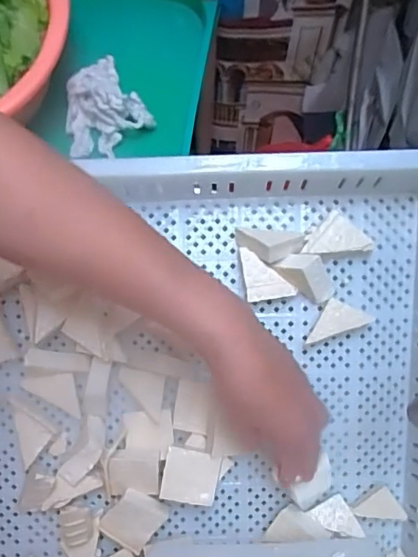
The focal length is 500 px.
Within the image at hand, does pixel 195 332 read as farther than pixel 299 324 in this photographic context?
No

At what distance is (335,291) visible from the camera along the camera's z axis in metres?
0.483

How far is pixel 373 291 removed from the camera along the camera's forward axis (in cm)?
48.2

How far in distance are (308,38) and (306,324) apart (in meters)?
0.507

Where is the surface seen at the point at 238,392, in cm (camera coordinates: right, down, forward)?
(2.1, 8.2, 34.5)

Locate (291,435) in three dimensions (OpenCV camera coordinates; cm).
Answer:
(6.2, 12.0, 36.2)

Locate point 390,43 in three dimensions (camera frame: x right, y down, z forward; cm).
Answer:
(22.2, -26.8, 72.8)

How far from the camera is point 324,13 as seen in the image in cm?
79.6

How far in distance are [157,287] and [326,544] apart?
24.1 cm

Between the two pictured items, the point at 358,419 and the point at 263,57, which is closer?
the point at 358,419

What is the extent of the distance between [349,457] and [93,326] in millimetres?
274

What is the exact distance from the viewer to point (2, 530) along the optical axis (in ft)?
1.410

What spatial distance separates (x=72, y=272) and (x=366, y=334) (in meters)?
0.281

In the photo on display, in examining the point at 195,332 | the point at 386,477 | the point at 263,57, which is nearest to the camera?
the point at 195,332

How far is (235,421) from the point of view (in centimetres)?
36.3

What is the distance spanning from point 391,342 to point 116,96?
44.1 cm

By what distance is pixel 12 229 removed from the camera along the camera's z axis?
1.069 feet

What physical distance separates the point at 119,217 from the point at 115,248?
19 mm

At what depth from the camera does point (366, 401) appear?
470mm

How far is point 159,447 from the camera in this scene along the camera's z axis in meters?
0.440

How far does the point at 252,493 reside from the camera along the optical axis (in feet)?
1.495

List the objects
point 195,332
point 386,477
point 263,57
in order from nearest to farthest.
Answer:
point 195,332
point 386,477
point 263,57
